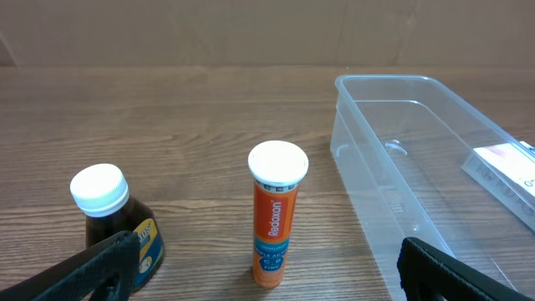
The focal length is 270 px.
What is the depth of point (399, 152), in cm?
37.9
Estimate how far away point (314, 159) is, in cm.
36.0
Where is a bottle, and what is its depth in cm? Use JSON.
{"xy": [115, 212], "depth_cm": 17.5}
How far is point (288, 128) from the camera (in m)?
0.412
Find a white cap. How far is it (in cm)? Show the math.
Position in the image: (99, 186)
Endpoints: (88, 167), (111, 213)
Apparent size = √((111 - 88)² + (213 - 167)²) = 51 px
Actual size ≈ 3.3 cm
Distance from the camera = focal length × actual size / apparent size = 270 × 3.3 / 51 = 17.5 cm
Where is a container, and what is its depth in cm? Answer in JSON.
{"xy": [410, 130], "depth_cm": 36.9}
